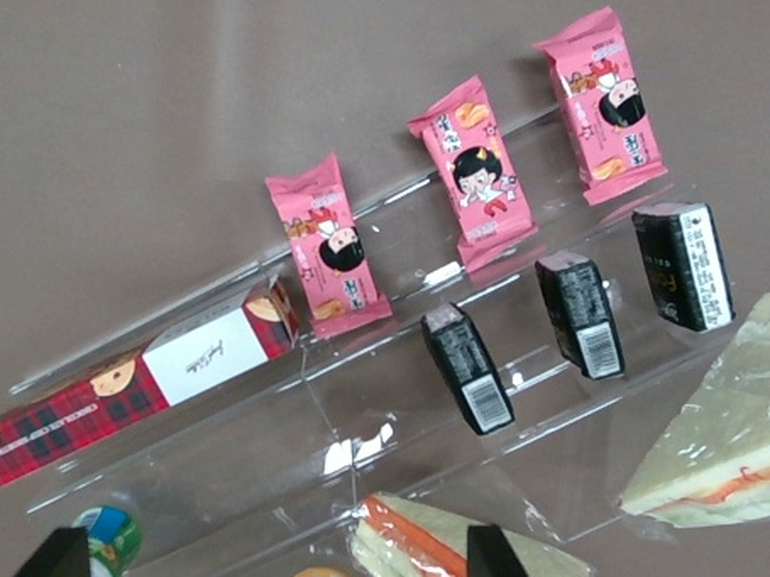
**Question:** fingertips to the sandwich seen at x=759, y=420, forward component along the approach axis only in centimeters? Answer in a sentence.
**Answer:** The gripper's remaining advance to be level with the sandwich seen at x=759, y=420 is 16 cm.

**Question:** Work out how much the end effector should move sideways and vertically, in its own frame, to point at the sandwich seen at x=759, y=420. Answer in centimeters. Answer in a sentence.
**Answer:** The gripper should go 22 cm to the right and 2 cm down.

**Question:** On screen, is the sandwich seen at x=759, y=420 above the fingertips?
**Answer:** Yes.

